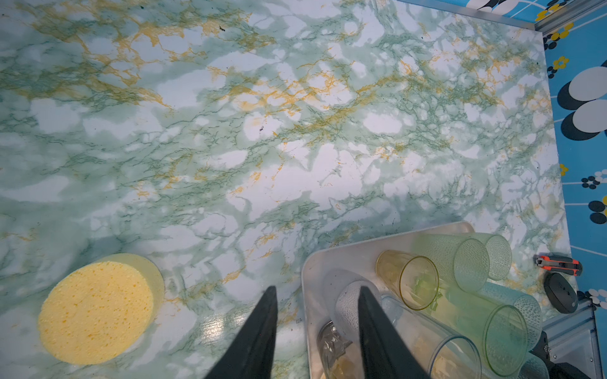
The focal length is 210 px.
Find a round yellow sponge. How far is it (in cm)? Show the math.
Position in the image: (100, 307)
Edge pixels: (71, 273), (132, 344)
Apparent span = sqrt((132 - 71)**2 + (344 - 273)**2) = 94 px
Real span ~ 9.9 cm
Distance from the camera = focal length * real span / apparent span = 210 * 9.9 / 94 = 22.1 cm
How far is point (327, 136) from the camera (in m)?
0.374
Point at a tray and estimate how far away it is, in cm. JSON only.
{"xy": [355, 257], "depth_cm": 37.0}
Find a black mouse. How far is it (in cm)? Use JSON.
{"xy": [561, 294], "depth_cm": 50.3}
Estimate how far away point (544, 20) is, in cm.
59.8
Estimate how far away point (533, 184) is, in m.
0.536
